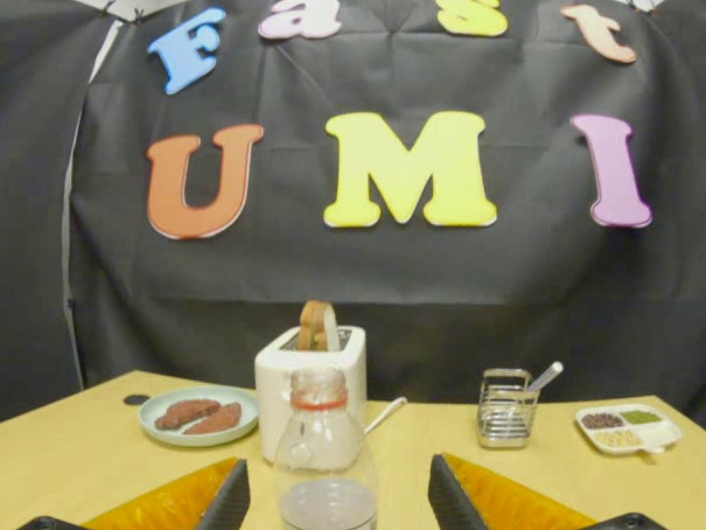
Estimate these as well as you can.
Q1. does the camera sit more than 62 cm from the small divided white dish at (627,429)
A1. no

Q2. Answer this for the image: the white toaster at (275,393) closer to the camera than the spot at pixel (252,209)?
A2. yes

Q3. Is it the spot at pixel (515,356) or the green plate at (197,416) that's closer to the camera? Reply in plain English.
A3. That would be the green plate at (197,416).

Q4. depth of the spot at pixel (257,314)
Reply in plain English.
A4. I'd say 77.6 cm.

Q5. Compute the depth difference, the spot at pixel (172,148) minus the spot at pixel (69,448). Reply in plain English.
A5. The spot at pixel (172,148) is 52.1 cm farther back.

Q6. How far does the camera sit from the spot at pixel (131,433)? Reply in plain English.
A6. Somewhere near 46.3 cm.

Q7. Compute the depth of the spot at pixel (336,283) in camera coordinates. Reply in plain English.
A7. That's 74.6 cm.

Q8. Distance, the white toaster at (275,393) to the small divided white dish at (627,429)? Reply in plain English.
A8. Just about 49.9 cm.

